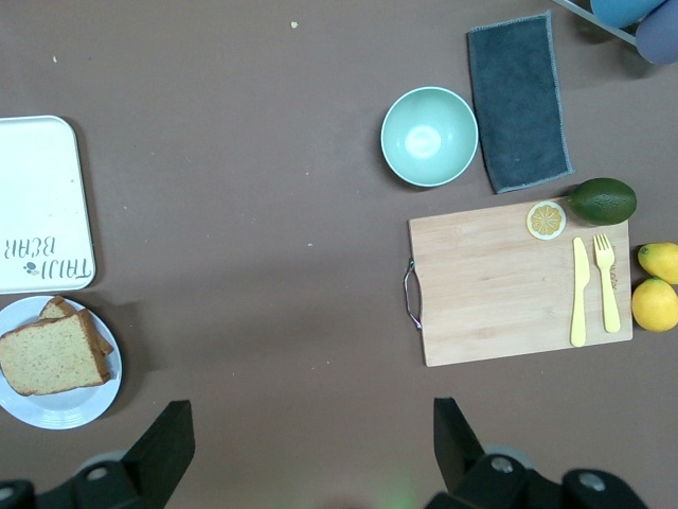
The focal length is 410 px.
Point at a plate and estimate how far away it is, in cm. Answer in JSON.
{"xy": [71, 408], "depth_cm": 65.6}
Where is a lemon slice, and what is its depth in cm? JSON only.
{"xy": [547, 220], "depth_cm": 61.4}
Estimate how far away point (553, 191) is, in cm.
61.9
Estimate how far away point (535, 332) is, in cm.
64.3
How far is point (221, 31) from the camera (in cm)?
58.8
